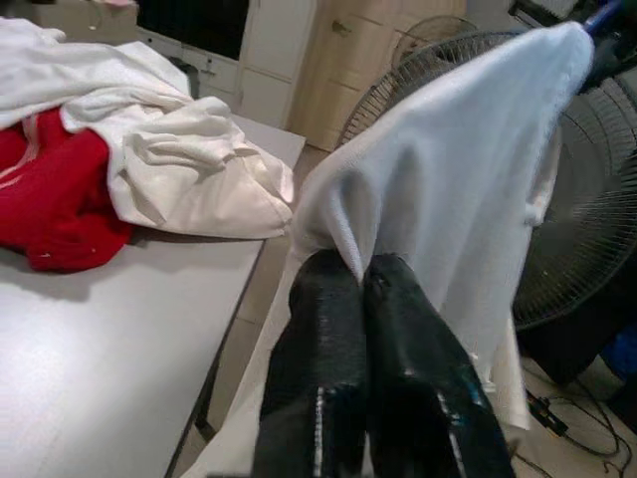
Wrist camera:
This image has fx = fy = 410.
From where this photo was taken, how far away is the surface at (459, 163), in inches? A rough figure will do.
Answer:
4 inches
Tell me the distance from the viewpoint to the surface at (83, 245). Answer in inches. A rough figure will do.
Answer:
10 inches
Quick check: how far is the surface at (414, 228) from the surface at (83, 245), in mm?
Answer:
243 millimeters
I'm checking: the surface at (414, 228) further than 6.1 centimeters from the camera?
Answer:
Yes
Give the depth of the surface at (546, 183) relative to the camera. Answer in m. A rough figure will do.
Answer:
0.14 meters
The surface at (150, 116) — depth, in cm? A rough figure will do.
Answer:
34 centimeters
